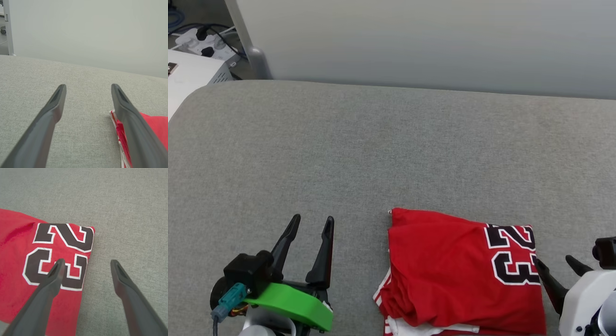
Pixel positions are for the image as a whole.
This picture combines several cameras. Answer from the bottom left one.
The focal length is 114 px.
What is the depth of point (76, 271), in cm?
13.5
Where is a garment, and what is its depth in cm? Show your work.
Location: (4, 261)
Edge pixels: (2, 321), (23, 213)
Size in pixels = √((23 - 2)² + (321 - 213)²) = 110 px
True size ≈ 15.9 cm
Depth = focal length · true size / size in pixels = 114 · 15.9 / 110 = 16.5 cm
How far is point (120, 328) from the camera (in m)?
0.140
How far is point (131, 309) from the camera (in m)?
0.064
